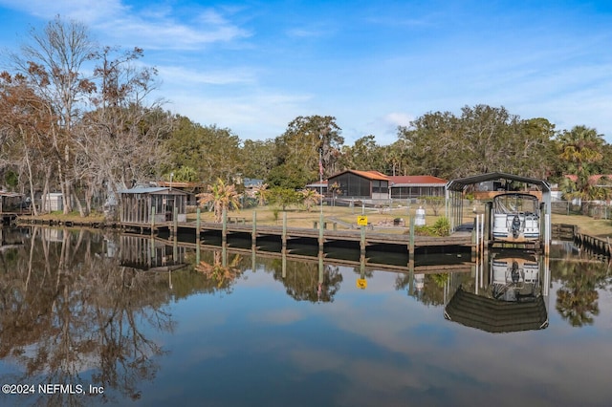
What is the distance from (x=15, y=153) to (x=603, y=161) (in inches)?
3239

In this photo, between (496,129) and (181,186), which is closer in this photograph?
(181,186)

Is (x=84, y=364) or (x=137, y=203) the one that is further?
(x=137, y=203)

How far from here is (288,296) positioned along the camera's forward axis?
733 inches

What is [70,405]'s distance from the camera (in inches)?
378

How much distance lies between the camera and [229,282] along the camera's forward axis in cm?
2127

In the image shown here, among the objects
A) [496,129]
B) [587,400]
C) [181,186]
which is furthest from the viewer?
[496,129]

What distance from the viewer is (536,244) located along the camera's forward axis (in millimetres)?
26031

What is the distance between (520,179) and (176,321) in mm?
18889

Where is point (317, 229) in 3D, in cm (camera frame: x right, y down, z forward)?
(71, 155, 2928)

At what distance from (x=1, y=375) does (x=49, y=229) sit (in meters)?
37.1

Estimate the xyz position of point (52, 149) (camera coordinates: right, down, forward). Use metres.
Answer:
(-25.24, -5.37, 49.28)

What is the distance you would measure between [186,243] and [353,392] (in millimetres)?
25831

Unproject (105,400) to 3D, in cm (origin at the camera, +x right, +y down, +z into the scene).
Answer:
(-393, 387, 972)

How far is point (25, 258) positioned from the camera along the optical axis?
2722 cm

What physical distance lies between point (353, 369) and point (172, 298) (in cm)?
915

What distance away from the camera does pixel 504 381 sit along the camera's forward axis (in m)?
10.4

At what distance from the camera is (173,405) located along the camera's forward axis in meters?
9.42

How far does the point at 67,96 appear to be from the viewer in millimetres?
48531

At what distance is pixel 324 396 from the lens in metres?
9.75

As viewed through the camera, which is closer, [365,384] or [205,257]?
[365,384]

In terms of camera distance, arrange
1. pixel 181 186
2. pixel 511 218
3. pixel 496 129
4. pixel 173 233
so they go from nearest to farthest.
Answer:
pixel 511 218, pixel 173 233, pixel 181 186, pixel 496 129

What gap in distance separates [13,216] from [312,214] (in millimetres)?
34182
